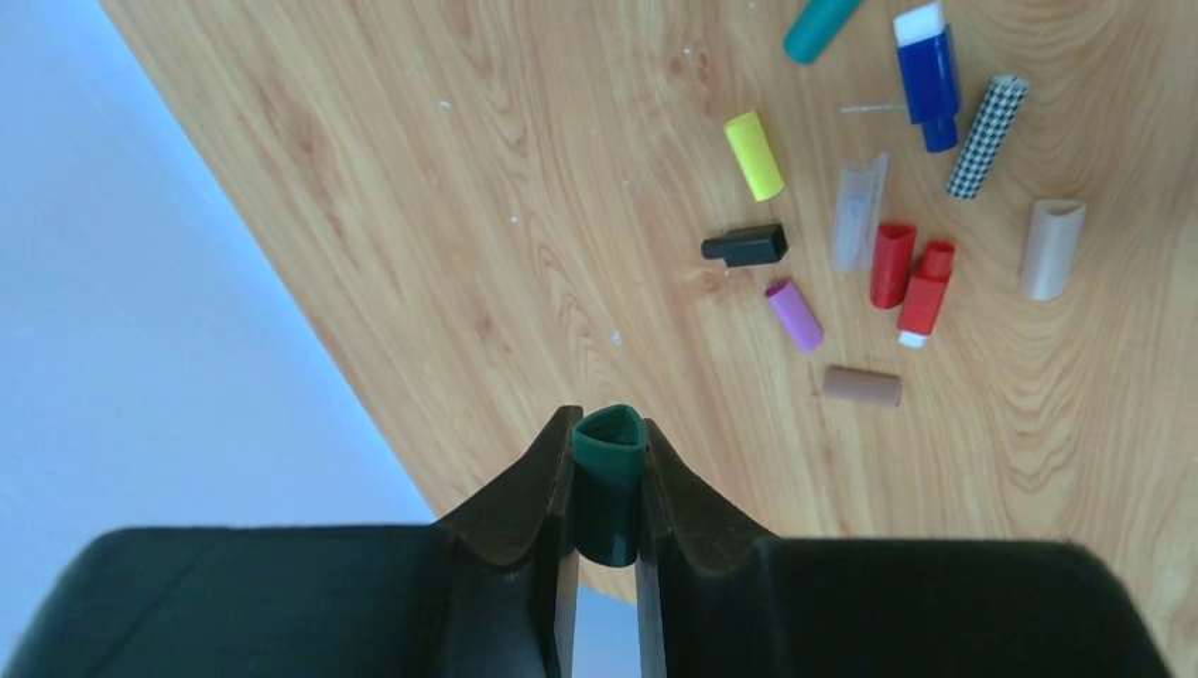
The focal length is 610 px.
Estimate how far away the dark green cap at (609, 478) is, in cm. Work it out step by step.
Physical size: about 3.2 cm
Opposite edges: (609, 407), (609, 565)
Size in pixels = 565 - 407 = 158 px
Depth = focal length * physical size / size in pixels = 610 * 3.2 / 158 = 12.4 cm
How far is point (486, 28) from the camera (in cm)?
25.9
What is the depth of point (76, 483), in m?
0.45
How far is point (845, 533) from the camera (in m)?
0.33
